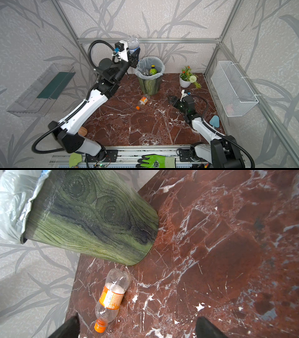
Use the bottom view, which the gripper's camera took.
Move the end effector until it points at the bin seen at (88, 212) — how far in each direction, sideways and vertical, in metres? left by 0.079, then up by 0.046
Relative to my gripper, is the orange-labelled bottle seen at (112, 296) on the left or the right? left
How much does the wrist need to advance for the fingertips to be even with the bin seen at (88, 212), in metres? 0.158
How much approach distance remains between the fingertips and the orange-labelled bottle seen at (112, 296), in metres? 0.167
